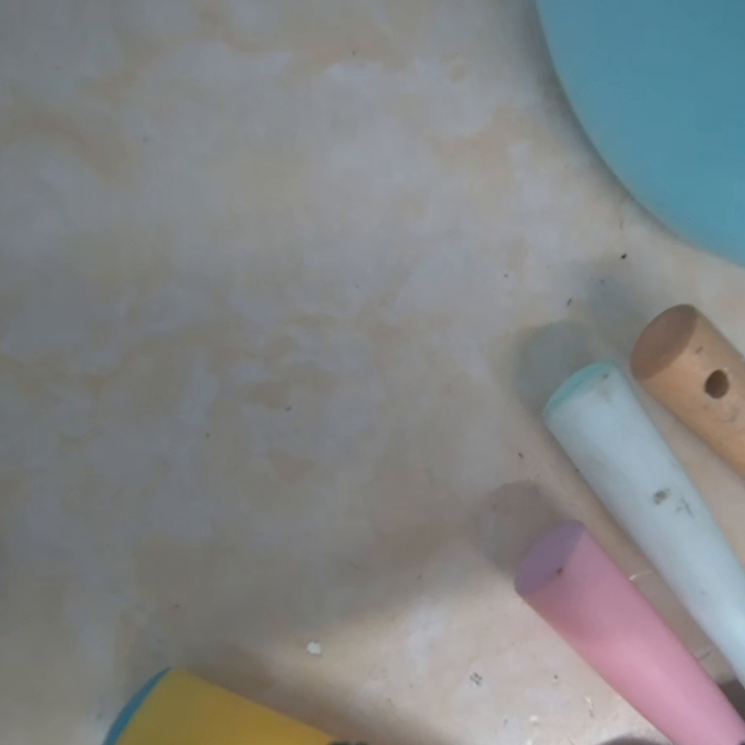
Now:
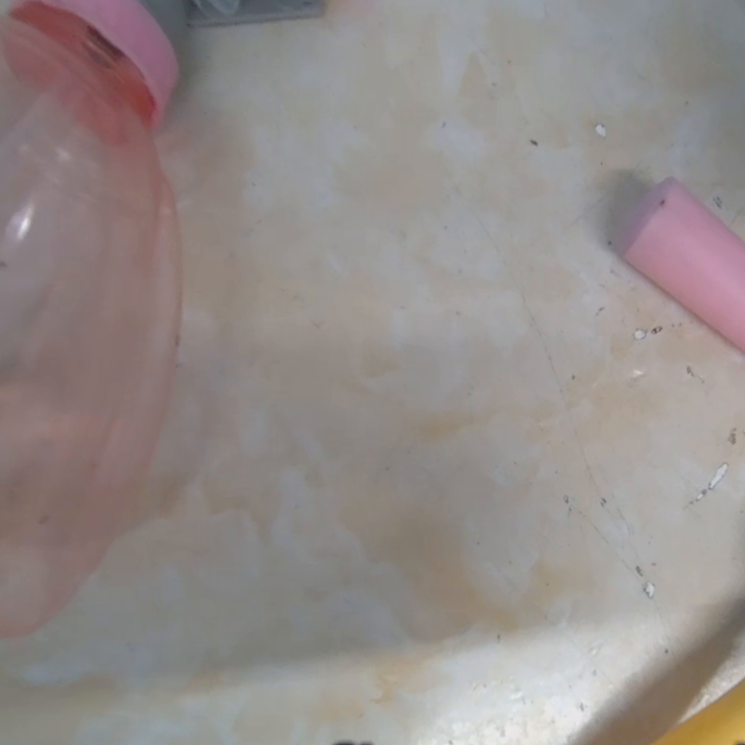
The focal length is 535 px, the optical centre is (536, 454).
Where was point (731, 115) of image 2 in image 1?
[469, 577]
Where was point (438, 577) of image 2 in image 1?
out of view
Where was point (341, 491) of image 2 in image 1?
out of view
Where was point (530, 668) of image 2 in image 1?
out of view
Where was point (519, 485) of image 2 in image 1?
out of view
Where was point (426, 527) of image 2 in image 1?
out of view
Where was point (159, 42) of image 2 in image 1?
out of view
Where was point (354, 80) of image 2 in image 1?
out of view
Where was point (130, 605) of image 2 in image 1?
out of view
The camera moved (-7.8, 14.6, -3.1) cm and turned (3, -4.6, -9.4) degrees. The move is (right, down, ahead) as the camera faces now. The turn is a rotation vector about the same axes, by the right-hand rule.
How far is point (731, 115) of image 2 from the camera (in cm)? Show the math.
In image 1: (469, 577)
Lens distortion: small, but non-square pixels can throw off triangulation
Depth ≈ 18.1 cm
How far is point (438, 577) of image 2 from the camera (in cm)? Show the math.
In image 1: out of view, so can't triangulate
Depth ≈ 16.2 cm
